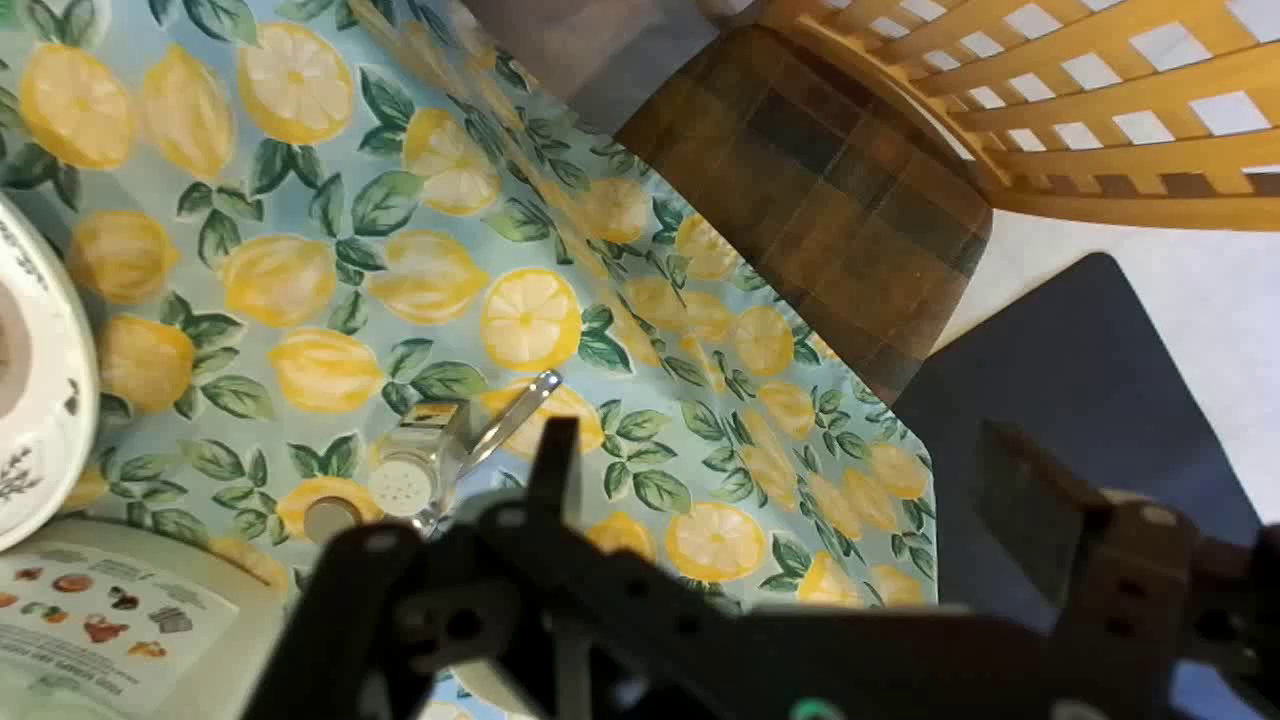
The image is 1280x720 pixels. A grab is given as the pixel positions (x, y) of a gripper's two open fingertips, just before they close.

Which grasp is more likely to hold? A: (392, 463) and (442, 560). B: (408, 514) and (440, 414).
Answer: B

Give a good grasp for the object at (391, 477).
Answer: [[366, 448], [467, 493]]

